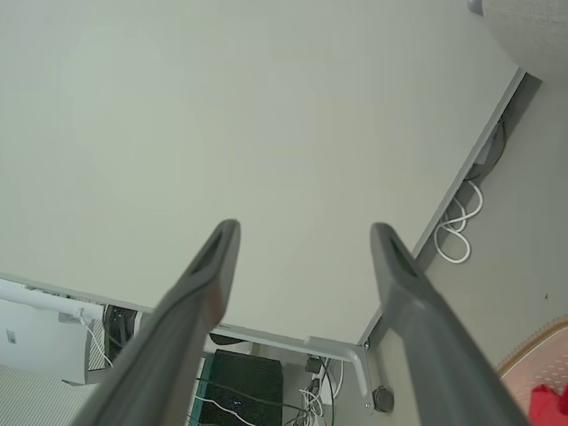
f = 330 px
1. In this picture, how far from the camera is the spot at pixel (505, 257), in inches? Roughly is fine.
25 inches or so.
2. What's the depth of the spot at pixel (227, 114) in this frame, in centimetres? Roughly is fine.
The spot at pixel (227, 114) sits about 69 centimetres away.
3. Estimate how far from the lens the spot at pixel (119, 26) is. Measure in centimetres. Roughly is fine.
62 centimetres, roughly.
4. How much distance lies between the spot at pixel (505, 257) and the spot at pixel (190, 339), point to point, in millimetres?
It comes to 738 millimetres.
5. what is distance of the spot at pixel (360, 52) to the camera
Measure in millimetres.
Maybe 623 millimetres.
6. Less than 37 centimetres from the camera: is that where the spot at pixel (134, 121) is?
No.
